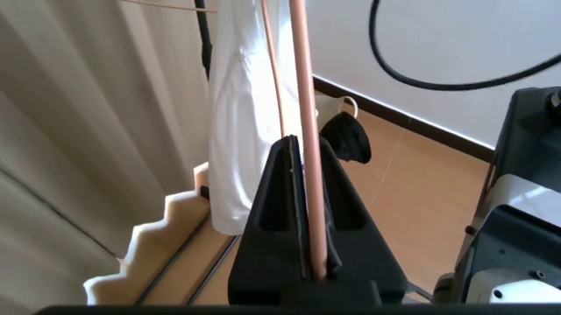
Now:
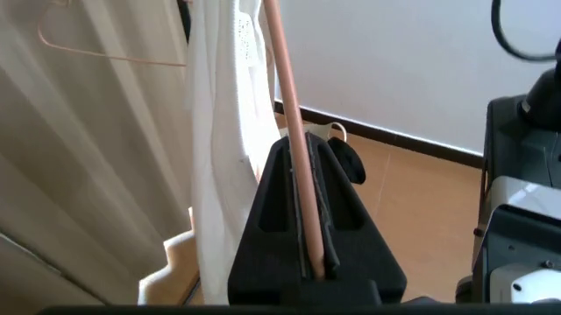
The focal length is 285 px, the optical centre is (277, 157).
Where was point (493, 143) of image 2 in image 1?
[509, 136]
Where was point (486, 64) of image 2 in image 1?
[524, 51]
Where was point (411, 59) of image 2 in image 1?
[441, 37]
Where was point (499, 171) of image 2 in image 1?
[507, 169]
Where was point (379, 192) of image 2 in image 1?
[383, 174]
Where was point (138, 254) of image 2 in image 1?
[133, 203]
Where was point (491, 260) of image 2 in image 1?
[477, 261]
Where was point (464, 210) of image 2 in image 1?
[466, 204]
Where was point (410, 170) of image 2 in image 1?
[419, 156]
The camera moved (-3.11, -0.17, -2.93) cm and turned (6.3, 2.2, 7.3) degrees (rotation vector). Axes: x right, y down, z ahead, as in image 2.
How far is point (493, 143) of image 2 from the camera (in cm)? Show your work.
Match in image 1: (509, 136)
Lens distortion: small
With the camera's turn undone = (509, 136) rotated by (-6.3, -2.2, -7.3) degrees = (487, 140)
Parallax in x = 487 - 493 = -6 px, too small to triangulate
Depth ≈ 44.7 cm
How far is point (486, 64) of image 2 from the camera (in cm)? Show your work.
Match in image 1: (524, 51)
Lens distortion: small
With the camera's turn undone = (524, 51) rotated by (-6.3, -2.2, -7.3) degrees = (484, 61)
Parallax in y = 61 - 64 = -3 px, too small to triangulate
Depth ≈ 117.6 cm
